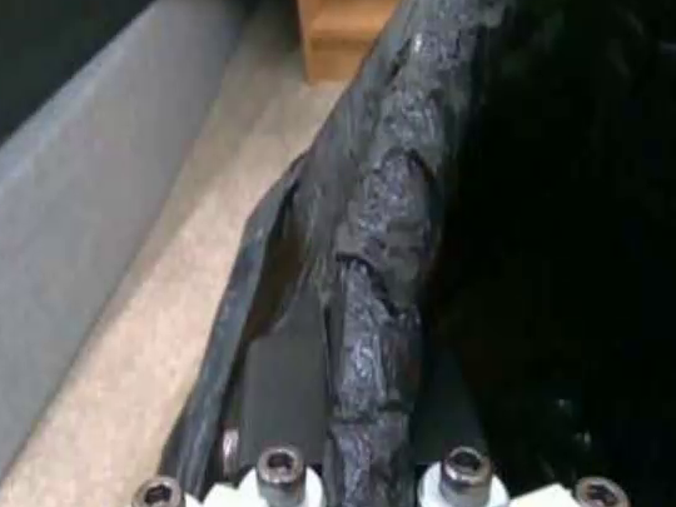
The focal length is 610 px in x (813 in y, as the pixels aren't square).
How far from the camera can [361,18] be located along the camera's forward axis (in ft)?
3.103

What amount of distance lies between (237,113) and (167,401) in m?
0.448

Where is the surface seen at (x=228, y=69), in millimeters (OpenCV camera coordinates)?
(-188, -232, 1044)

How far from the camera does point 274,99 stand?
3.153 feet

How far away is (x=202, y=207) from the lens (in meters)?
0.799

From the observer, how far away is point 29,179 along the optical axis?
0.566 m

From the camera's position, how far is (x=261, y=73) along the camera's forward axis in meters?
1.023

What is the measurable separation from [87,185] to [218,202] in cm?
19.0

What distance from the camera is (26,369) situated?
56.7cm

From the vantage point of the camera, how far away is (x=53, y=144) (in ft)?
1.952

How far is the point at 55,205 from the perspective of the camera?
23.72 inches

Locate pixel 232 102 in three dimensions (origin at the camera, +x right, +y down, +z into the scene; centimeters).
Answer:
(-16.9, -17.8, 97.1)

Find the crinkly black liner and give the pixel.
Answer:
(383, 273)

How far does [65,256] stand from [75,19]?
18.5 cm
